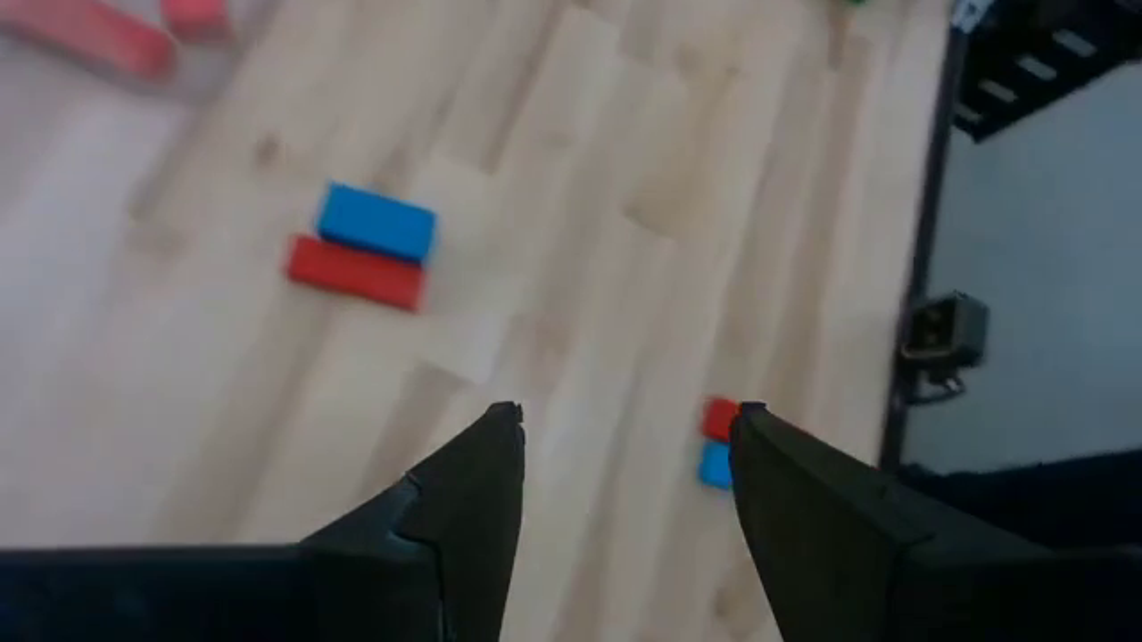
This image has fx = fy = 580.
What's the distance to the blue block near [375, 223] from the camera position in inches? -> approx. 12.6 inches
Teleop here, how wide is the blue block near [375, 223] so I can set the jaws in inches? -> approx. 1.2 inches
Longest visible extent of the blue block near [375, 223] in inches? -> approx. 2.4 inches
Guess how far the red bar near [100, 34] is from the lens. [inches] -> approx. 12.4 inches
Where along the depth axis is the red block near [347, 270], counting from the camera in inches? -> approx. 12.8 inches
